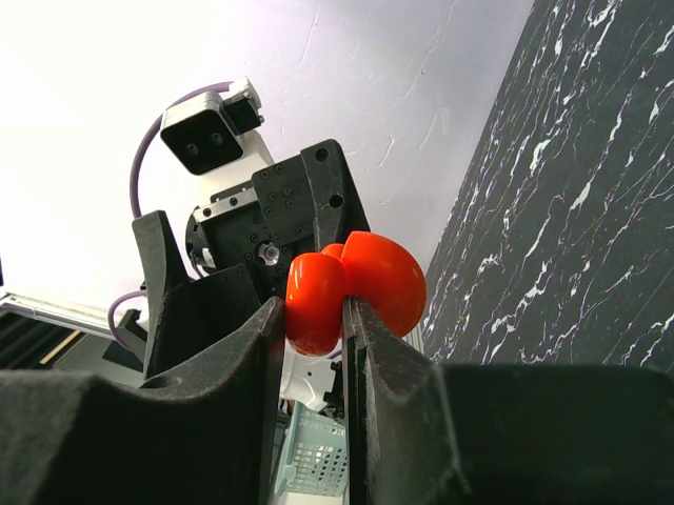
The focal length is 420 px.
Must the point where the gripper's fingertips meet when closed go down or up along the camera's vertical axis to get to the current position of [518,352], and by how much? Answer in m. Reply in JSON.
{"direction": "down", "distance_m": 0.073}

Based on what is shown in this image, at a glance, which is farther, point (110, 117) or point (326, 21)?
point (110, 117)

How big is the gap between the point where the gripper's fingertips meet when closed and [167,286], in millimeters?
126

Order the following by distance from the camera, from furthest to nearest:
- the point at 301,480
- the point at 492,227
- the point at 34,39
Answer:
1. the point at 301,480
2. the point at 34,39
3. the point at 492,227

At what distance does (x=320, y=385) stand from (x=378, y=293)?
46.6cm

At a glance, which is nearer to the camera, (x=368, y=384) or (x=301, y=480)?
(x=368, y=384)

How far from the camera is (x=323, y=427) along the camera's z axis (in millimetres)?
970

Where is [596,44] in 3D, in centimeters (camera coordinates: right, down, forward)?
(25.0, -20.5, 39.6)

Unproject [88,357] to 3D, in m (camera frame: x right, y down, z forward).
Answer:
(-1.697, 0.688, 2.800)

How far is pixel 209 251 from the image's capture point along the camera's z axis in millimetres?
289

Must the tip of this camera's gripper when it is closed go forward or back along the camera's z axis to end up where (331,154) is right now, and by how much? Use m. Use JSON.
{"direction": "forward", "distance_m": 0.091}

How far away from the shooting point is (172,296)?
23.4cm

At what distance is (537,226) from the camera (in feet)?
1.360

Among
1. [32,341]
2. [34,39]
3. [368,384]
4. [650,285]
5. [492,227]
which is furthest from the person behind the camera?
[32,341]

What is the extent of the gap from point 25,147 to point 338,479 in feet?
3.383

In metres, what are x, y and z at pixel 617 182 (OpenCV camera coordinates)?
(0.210, -0.055, 0.307)

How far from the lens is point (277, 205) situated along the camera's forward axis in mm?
260

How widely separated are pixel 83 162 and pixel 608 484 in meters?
0.984

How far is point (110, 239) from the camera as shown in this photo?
35.52 inches

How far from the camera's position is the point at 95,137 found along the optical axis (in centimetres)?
80.4

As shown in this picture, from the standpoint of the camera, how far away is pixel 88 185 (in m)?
0.851

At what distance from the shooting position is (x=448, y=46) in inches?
26.42

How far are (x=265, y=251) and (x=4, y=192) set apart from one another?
0.901 metres

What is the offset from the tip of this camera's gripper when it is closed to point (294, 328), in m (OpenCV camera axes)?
(-0.006, 0.007, -0.014)

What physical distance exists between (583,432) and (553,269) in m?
0.372

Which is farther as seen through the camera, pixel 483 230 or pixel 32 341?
pixel 32 341

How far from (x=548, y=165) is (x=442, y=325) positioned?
0.289 meters
